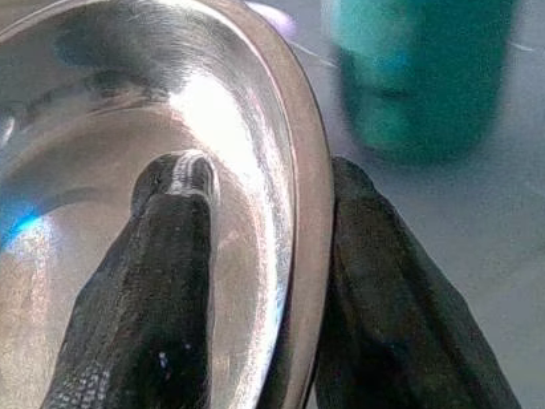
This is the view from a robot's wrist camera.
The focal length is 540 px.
I'd like the distance from the camera to pixel 48,112. A rough figure will do.
approximately 167 mm
How far from the camera would you say pixel 397,110 is? A rough figure will do.
approximately 220 mm
What's the camera's distance to pixel 418,76? A rough figure will do.
approximately 207 mm
distance camera pixel 196,140
A rough figure will do.
approximately 144 mm
Please report the distance between the lens and pixel 102,206. A rough figure will do.
approximately 157 mm
What's the depth of pixel 37,323 in this frame? A rough figure will do.
approximately 145 mm
Calculate the distance from pixel 48,112 to pixel 37,323. A rough figure will do.
approximately 67 mm
i need the depth for pixel 57,190
A rough figure will do.
approximately 165 mm
